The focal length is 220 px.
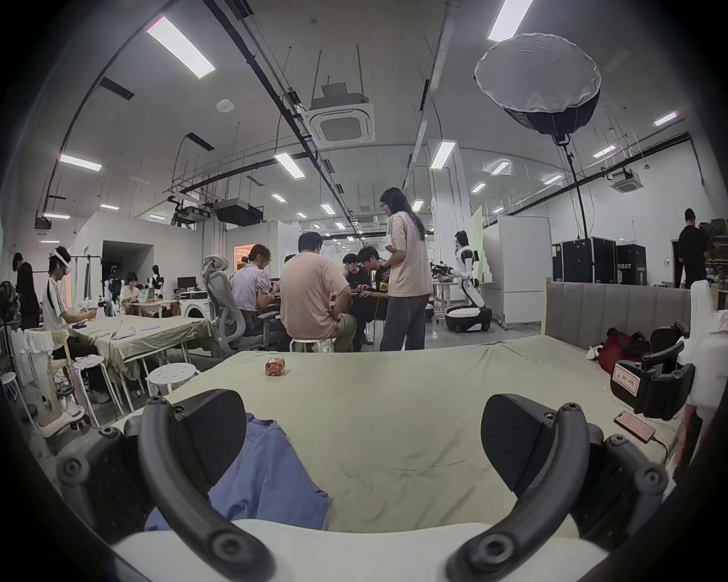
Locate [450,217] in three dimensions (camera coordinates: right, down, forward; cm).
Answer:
(246.5, -213.9, 563.2)

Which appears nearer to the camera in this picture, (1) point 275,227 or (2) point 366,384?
(2) point 366,384

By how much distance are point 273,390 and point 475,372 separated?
83.6 cm

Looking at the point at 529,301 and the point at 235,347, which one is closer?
the point at 235,347

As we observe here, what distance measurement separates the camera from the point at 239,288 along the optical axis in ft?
5.526

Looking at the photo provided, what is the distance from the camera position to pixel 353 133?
2.730m

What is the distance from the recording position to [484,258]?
3.411 metres

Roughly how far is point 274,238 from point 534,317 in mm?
6793

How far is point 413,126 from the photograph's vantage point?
431.7 centimetres

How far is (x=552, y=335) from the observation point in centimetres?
100.5

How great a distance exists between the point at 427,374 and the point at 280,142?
5998 mm

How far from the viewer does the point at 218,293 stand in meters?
1.454

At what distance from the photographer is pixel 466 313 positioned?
2930mm

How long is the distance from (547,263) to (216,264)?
430.9 centimetres

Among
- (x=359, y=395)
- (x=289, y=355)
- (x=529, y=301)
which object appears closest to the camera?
(x=359, y=395)

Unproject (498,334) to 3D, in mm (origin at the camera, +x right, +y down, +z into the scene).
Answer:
(1919, 609, 2677)

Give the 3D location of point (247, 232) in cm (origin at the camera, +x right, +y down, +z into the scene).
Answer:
(-376.3, -192.4, 616.0)

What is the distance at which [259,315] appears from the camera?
1.677m

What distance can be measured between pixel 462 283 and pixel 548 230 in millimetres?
1815

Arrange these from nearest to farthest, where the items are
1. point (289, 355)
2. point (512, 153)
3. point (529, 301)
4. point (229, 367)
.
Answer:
point (229, 367) < point (289, 355) < point (529, 301) < point (512, 153)

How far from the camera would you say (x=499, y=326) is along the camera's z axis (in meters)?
3.052

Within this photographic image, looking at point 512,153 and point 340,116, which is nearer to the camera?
point 340,116

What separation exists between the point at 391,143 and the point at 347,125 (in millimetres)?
3393
